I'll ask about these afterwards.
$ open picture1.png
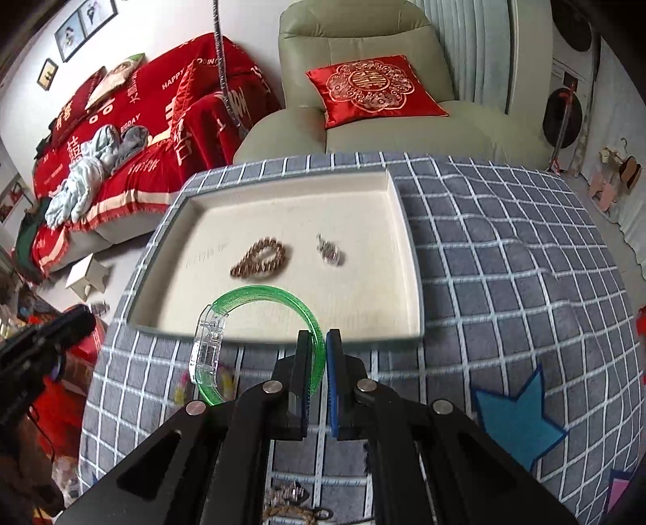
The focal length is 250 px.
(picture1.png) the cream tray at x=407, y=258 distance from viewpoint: 217 millimetres.
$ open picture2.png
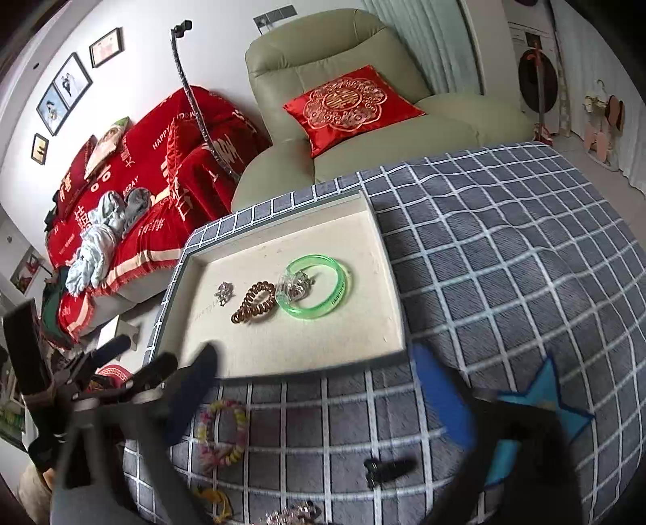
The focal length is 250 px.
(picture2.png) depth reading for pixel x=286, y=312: 252 millimetres.
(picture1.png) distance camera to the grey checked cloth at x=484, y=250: 226 millimetres.
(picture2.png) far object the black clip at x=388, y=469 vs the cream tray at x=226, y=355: The cream tray.
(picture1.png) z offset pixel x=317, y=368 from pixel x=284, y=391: 37 millimetres.
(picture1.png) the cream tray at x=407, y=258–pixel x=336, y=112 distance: 683 millimetres.
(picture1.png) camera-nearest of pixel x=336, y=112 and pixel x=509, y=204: Pixel x=509, y=204.
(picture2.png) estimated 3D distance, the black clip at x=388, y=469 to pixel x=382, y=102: 918 millimetres.
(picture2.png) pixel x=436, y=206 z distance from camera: 271 millimetres.
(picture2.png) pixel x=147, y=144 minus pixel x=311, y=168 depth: 434 millimetres.
